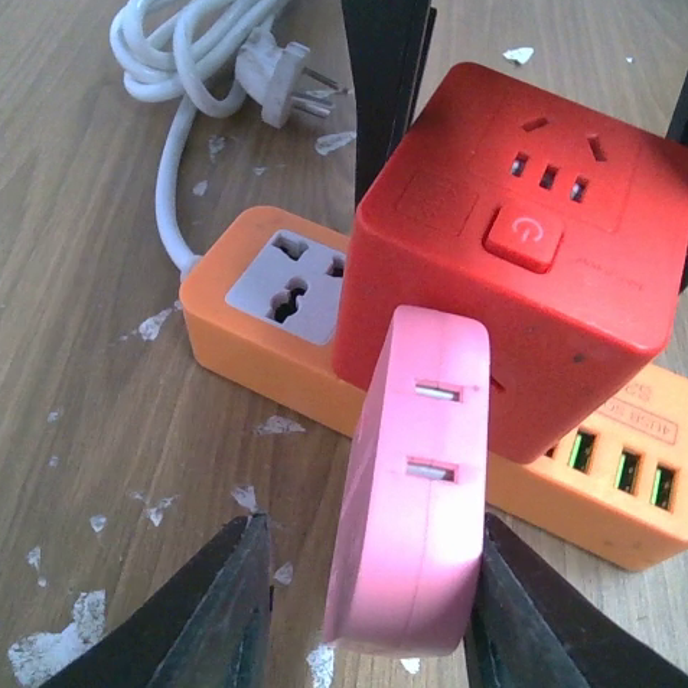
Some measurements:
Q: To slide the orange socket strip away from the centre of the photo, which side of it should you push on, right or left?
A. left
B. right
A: A.
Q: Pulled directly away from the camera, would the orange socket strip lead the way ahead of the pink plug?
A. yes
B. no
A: A.
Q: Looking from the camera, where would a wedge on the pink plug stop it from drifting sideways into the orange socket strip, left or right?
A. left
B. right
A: B.
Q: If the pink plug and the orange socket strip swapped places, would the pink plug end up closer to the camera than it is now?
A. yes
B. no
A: B.
